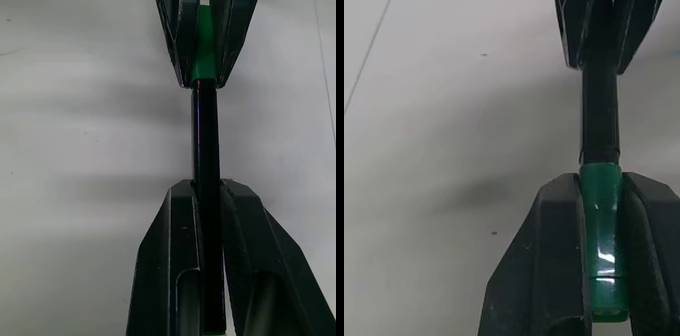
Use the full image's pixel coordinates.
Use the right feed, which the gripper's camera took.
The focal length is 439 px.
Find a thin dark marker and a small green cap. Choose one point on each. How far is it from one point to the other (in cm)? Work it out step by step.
Thin dark marker: pixel (600, 114), depth ≈ 10.4 cm
Small green cap: pixel (602, 244), depth ≈ 8.7 cm
Difference across the image ≈ 2.8 cm
Depth difference = 10.4 - 8.7 = 1.7 cm
Straight-line distance = √(difference across the image² + depth difference²) = √(2.8² + 1.7²) = 3.3 cm
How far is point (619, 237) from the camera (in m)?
0.09
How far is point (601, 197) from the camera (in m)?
0.09
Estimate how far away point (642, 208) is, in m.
0.08
